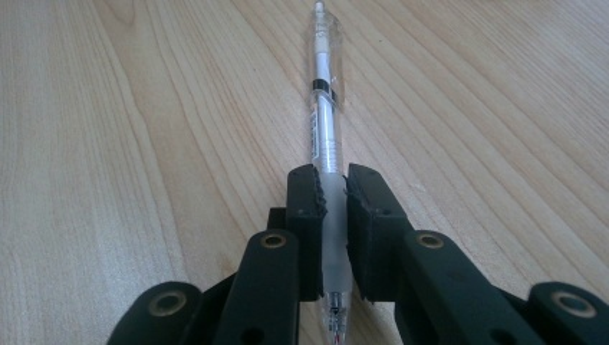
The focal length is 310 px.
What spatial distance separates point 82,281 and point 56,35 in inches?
5.45

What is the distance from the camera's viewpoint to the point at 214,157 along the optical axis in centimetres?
12.8

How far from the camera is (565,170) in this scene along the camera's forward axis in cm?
11.6

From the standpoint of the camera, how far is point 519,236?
10.6 cm

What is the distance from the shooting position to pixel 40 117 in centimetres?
14.3

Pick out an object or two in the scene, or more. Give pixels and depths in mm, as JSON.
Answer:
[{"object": "pen", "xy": [326, 101], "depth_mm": 128}]

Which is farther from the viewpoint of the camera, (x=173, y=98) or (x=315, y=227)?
(x=173, y=98)

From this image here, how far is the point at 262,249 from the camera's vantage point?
64 mm

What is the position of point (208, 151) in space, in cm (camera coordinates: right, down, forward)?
(-3.9, -0.8, 12.9)

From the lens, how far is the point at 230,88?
14.3cm

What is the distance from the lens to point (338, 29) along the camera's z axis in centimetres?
15.6

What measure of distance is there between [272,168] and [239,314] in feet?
0.256

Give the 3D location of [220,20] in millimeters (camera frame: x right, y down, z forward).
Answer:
(-44, -80, 165)

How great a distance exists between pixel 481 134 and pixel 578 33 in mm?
78

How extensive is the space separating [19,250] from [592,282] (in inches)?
7.80

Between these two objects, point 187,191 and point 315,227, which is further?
point 187,191

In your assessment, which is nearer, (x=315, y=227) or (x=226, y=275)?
(x=315, y=227)

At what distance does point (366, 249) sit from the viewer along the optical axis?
7.1 centimetres
